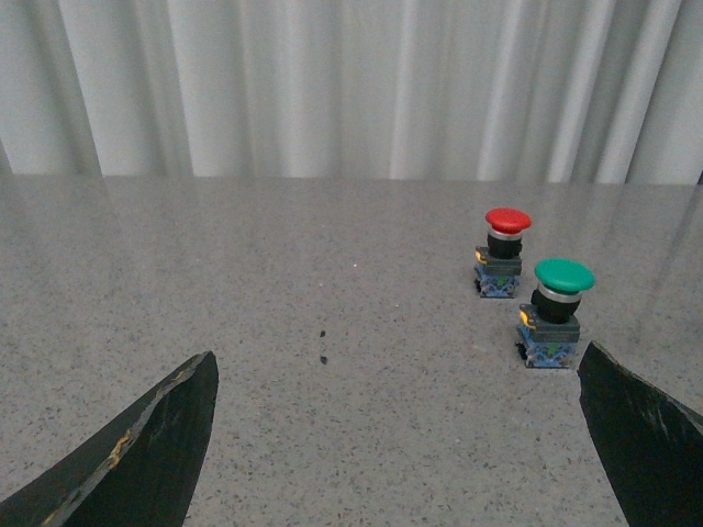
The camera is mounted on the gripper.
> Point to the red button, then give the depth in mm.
<505, 251>, 380 mm
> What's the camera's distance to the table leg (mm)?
Table leg not visible
